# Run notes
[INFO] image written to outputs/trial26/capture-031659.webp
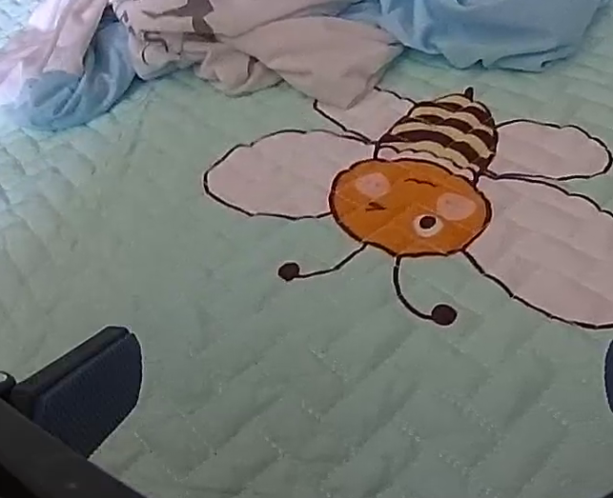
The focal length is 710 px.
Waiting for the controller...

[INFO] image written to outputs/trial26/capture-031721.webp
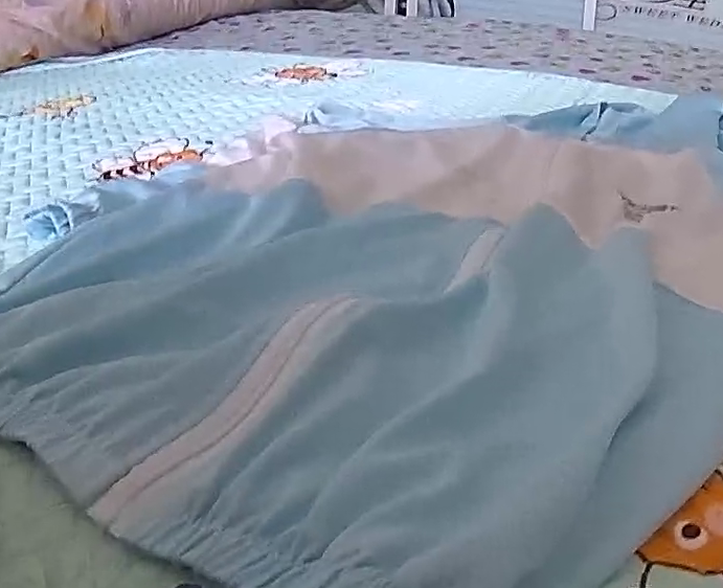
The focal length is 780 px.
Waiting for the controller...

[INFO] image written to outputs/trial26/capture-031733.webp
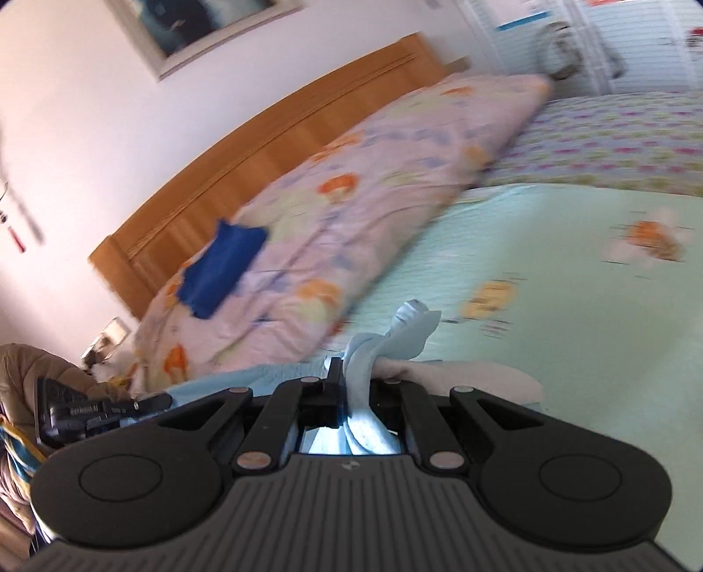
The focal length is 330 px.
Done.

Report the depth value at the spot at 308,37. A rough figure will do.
Roughly 1215 mm.
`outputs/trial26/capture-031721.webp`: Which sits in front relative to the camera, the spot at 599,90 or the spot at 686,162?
The spot at 686,162.
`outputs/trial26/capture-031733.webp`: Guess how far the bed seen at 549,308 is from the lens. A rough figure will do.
Roughly 416 mm.
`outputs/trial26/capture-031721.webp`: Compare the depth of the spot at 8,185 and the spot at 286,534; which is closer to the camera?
The spot at 286,534.
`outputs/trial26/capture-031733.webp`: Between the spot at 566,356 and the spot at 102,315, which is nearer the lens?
The spot at 566,356.
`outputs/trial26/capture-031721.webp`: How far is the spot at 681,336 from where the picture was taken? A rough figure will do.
Roughly 316 mm.
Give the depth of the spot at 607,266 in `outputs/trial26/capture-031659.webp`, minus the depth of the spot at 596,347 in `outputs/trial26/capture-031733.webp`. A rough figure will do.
-88 mm.
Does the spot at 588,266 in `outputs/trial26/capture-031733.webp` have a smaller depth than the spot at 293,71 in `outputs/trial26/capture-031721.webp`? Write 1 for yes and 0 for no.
1
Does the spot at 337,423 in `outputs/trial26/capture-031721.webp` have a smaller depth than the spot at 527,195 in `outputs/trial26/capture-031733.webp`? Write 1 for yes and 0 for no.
1
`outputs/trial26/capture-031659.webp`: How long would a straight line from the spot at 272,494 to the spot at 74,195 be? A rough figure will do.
Roughly 189 mm.
